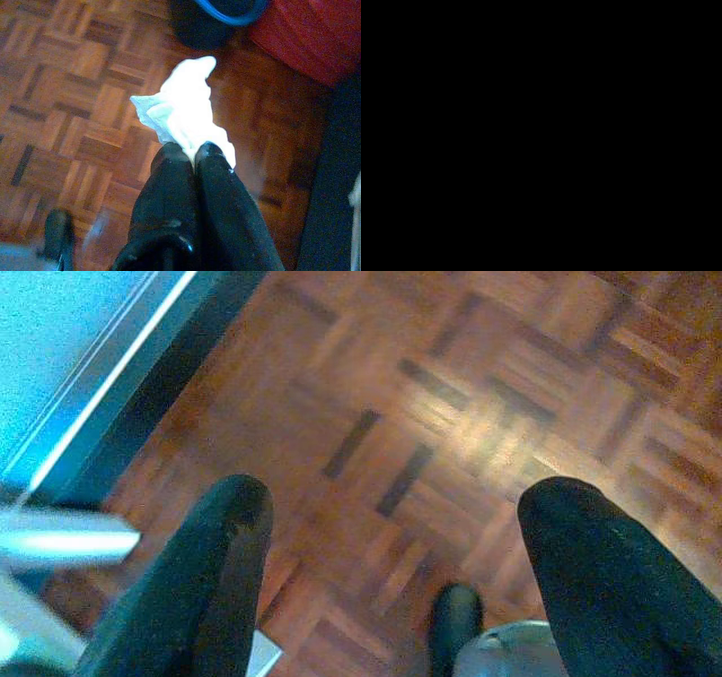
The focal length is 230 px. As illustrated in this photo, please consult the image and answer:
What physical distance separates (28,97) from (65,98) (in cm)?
11.0

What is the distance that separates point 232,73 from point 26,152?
2.283 ft

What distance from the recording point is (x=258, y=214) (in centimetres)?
6.1

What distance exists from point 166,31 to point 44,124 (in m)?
0.479

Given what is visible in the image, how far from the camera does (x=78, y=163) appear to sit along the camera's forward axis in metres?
0.659

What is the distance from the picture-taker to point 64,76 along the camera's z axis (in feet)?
2.273

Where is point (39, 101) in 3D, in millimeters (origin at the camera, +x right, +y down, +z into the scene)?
(-423, -94, 680)

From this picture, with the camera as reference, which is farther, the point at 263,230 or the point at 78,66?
the point at 78,66

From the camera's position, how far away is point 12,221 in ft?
2.070

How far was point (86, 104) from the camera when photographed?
26.93 inches

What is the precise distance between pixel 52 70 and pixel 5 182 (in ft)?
1.155

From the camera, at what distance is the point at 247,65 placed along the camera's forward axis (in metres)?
0.807

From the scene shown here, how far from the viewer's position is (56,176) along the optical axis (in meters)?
0.656

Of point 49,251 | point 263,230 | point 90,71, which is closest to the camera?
point 263,230

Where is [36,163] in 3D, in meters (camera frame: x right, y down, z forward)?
(-0.419, 0.090, 0.659)

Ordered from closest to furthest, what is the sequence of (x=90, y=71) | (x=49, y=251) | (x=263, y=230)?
(x=263, y=230)
(x=49, y=251)
(x=90, y=71)

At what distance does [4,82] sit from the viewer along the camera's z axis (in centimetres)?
68.7

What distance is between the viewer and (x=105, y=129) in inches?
26.52

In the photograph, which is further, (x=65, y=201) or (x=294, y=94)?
(x=294, y=94)

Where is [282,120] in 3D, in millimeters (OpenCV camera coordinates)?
(353, -43, 791)

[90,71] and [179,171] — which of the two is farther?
[90,71]

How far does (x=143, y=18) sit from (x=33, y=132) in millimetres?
493

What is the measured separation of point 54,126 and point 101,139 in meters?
0.144
